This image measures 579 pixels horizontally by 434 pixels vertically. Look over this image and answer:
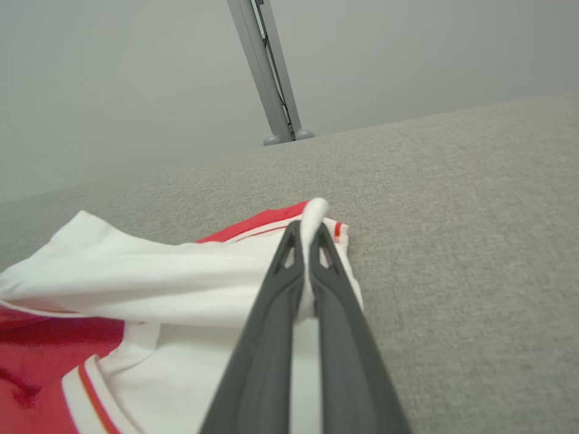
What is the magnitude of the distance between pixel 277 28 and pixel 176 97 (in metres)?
0.242

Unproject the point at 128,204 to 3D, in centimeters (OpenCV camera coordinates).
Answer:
(-15.7, -1.2, 30.1)

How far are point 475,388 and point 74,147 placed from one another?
873 mm

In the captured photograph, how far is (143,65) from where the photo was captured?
56.7cm

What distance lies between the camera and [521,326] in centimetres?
11.7

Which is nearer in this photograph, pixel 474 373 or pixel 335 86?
pixel 474 373

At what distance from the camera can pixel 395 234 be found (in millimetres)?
172

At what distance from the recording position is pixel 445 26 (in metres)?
0.452

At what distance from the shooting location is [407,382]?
0.115m

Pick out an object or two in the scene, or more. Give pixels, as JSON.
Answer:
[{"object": "white cloth", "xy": [154, 272]}]

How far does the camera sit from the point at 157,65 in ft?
1.848

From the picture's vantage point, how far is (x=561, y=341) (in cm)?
10.9

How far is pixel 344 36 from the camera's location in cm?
48.9

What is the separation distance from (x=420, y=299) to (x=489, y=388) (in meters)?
0.043

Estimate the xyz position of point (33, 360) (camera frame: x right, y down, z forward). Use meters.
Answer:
(-0.134, 0.075, 0.158)

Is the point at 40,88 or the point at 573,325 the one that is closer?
the point at 573,325

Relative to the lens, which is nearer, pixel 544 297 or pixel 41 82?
pixel 544 297

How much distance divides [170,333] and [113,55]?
612 millimetres
